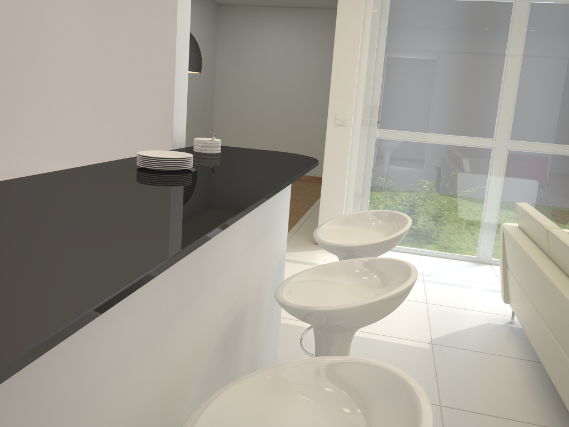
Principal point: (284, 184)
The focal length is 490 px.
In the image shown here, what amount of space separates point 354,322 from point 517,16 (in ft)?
14.1

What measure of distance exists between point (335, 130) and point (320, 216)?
92 centimetres

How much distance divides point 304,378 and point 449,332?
8.80 feet

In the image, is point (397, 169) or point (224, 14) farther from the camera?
point (224, 14)

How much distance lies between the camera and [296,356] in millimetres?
2946

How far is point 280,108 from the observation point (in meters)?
9.43

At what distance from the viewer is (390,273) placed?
5.45 feet

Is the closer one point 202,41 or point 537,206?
point 537,206

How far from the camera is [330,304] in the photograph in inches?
60.1

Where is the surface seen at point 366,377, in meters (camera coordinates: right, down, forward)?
(0.17, 0.39, 1.00)

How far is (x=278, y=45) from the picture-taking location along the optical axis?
9.26m

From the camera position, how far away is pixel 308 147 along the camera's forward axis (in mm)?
9415

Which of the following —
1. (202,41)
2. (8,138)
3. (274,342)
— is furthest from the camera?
(202,41)

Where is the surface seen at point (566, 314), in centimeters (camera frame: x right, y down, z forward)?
(126, 58, 220)

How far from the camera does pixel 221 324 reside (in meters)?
1.56

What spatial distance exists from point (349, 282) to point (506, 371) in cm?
184

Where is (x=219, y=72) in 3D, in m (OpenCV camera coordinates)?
(-1.27, -2.19, 9.59)

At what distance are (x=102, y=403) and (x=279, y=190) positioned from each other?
0.92 m

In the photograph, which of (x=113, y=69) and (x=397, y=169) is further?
(x=397, y=169)

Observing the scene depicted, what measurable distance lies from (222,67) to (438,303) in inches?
273

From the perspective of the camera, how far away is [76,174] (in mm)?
1622

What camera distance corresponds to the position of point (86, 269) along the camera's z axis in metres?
0.79

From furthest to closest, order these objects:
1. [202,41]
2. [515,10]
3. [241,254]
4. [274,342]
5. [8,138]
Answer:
1. [202,41]
2. [515,10]
3. [8,138]
4. [274,342]
5. [241,254]
